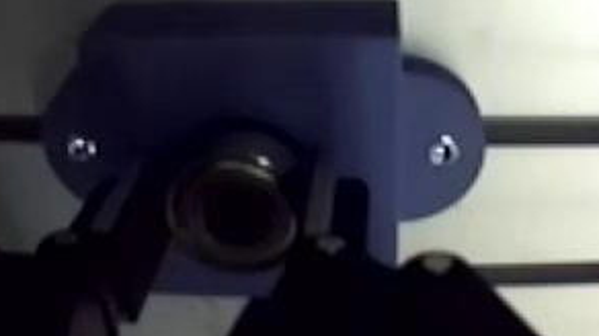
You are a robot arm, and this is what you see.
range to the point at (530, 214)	0.217 meters
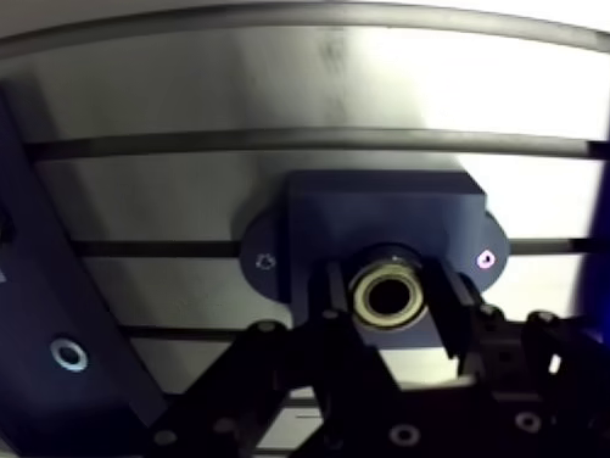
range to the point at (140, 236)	0.204 meters
